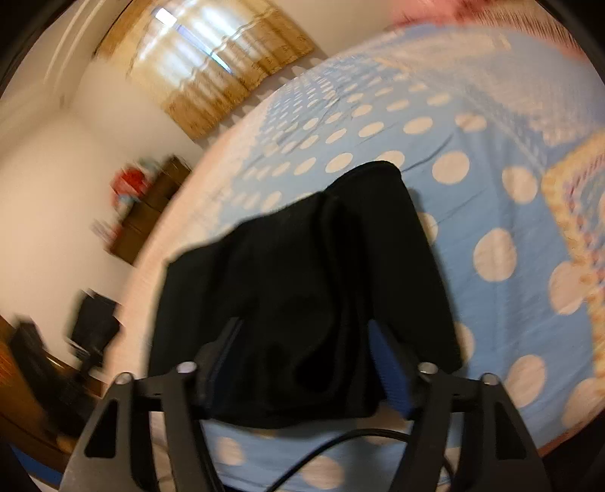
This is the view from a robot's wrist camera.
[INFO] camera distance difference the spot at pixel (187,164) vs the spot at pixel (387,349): 218 cm
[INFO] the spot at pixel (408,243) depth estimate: 11 cm
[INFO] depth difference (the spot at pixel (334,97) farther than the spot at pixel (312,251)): 24 cm
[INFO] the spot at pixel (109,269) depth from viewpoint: 163 cm
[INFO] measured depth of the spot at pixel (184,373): 7 cm
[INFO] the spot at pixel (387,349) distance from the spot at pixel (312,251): 6 cm
